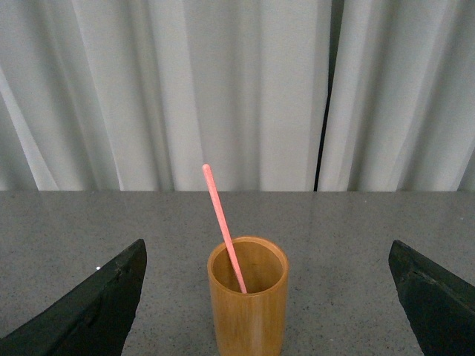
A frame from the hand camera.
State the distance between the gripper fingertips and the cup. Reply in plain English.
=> The straight-line distance between the gripper tips and the cup is 20.8cm.
